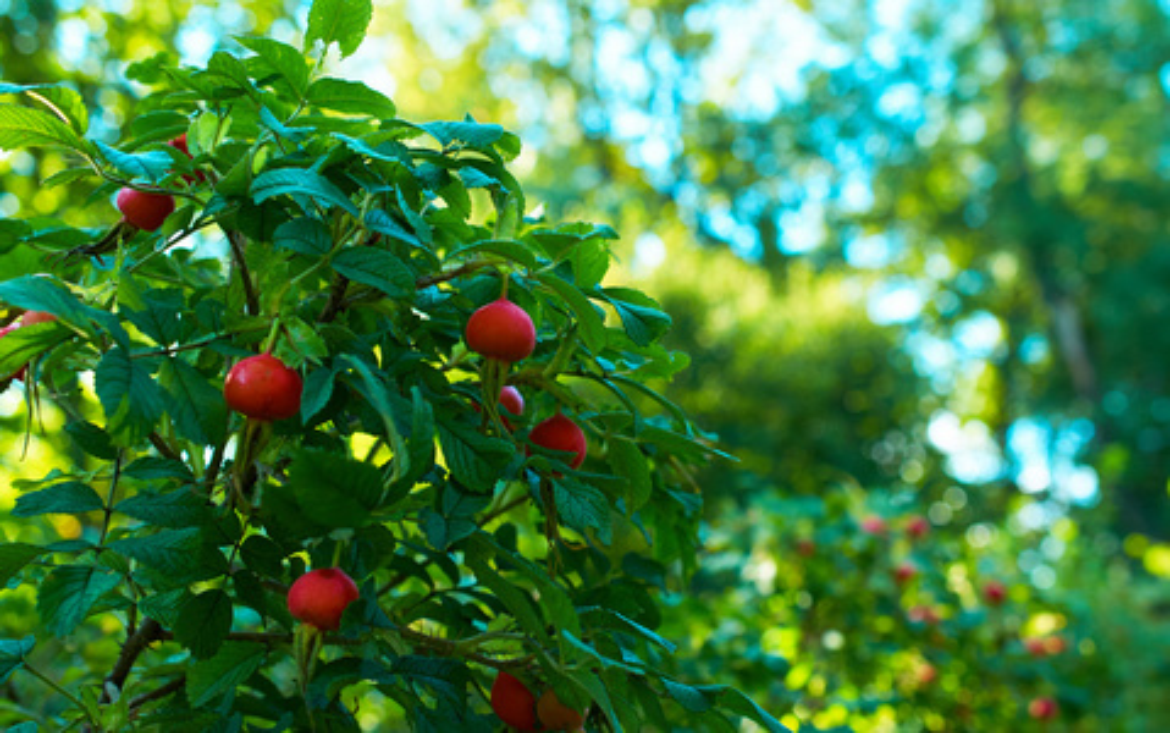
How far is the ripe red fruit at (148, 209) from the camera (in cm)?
67.0
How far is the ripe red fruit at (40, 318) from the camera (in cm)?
60.3
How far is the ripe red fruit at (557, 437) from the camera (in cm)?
66.9
